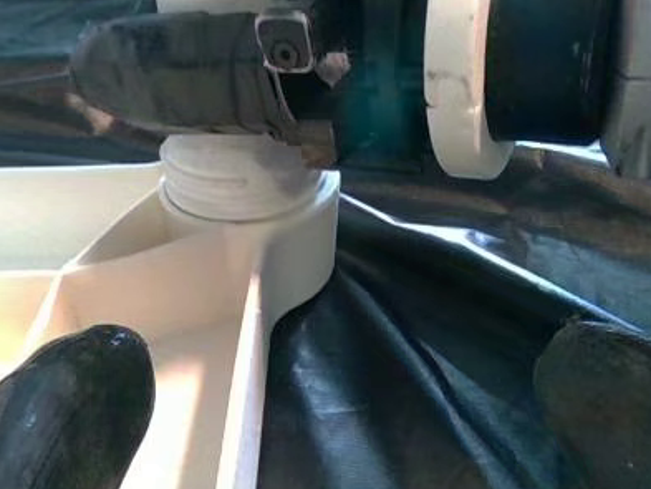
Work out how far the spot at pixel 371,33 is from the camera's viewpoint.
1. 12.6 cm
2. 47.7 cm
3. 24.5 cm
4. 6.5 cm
1. 12.6 cm
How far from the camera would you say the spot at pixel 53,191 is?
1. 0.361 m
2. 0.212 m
2. 0.212 m
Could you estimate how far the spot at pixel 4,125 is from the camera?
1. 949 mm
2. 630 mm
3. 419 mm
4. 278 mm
4. 278 mm
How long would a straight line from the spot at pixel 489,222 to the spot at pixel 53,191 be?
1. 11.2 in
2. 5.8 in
2. 5.8 in
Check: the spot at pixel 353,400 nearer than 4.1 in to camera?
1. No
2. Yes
1. No
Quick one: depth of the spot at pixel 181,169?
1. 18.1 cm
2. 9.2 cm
1. 18.1 cm
